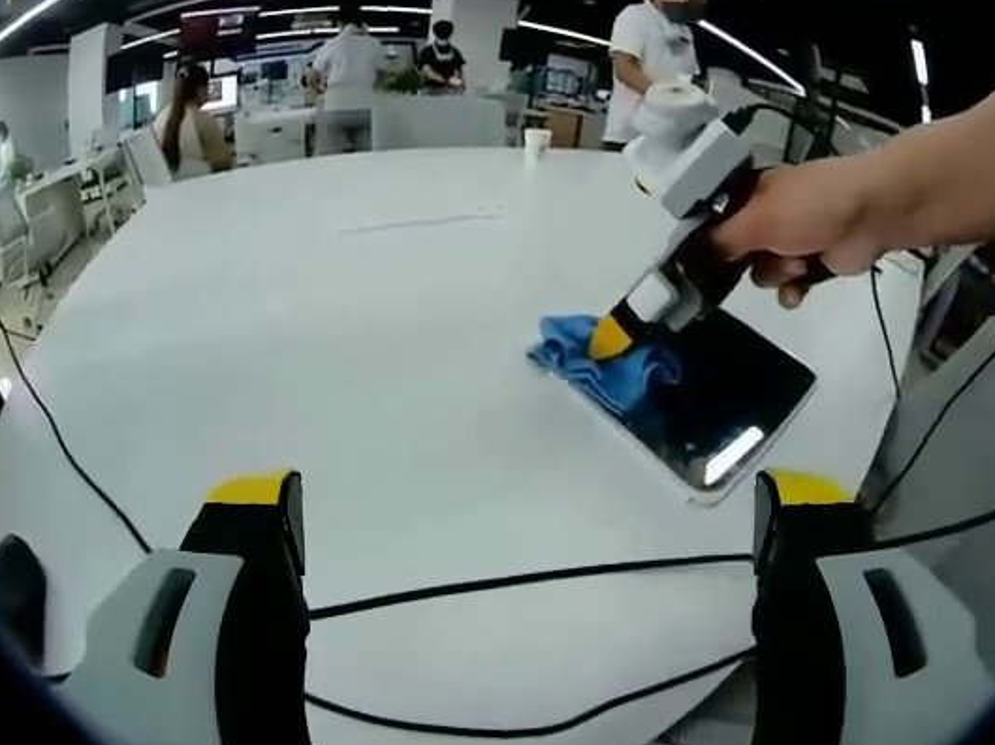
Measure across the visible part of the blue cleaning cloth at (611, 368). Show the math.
Physical size ≈ 9.5 cm
Edge pixels: (541, 338), (653, 387)
Size in pixels = √((653 − 541)² + (387 − 338)²) = 122 px
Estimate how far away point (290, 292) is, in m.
0.38
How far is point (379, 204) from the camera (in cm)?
65.6
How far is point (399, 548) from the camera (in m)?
0.18
